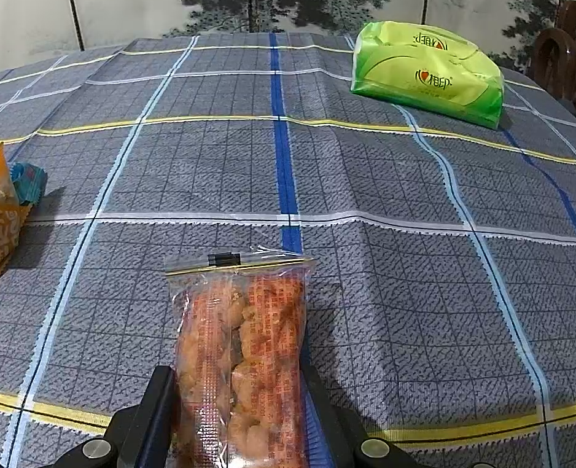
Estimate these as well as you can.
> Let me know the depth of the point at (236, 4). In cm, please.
85.6 cm
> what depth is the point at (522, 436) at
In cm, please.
11.1 cm
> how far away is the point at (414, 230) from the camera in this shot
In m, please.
0.188 m
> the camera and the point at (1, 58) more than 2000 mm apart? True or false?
False
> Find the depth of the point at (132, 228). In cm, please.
18.0 cm
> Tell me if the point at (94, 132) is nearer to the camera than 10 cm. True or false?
False
